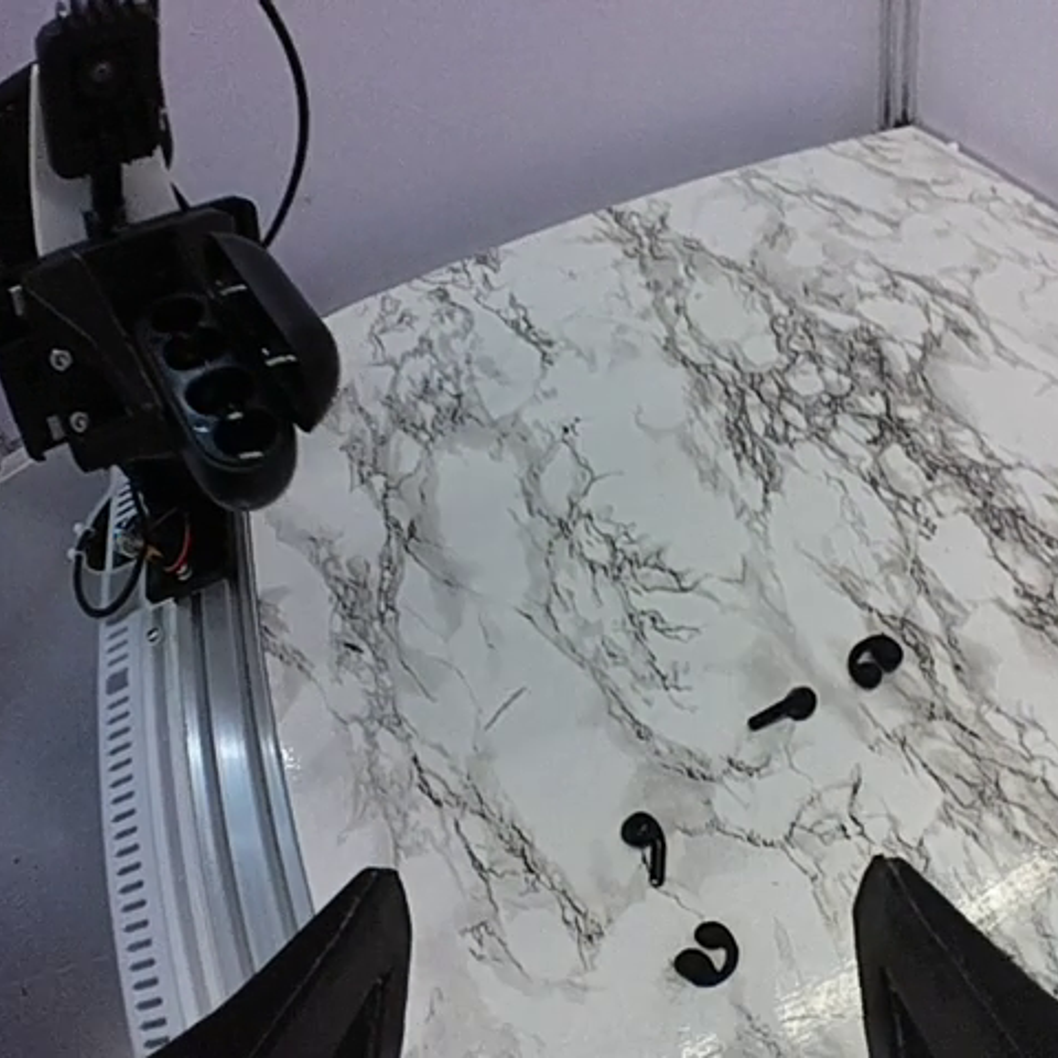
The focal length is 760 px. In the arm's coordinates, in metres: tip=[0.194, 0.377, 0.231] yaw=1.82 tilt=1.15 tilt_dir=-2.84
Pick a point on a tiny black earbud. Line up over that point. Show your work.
Tiny black earbud: pixel (697, 968)
Spot straight below the gripper: (705, 1003)
Gap right in the picture ~ -0.003 m
Gap up in the picture ~ 0.014 m
Picture right, in the arm's axes = (cos(yaw), sin(yaw)) = (cos(1.82), sin(1.82)) = (-0.247, 0.969)
Picture up, in the arm's axes = (-sin(yaw), cos(yaw)) = (-0.969, -0.247)
Move = gap right * picture right + gap up * picture up = -0.003 * (-0.247, 0.969) + 0.014 * (-0.969, -0.247) = (-0.013, -0.006) m
Target = tip + move = (0.194, 0.377) + (-0.013, -0.006) = (0.181, 0.371) m
Length of the move = sqrt((-0.013)**2 + (-0.006)**2) = 0.014 m
Already lined up (within 0.02 m)? 0.014 < 0.02, so yes
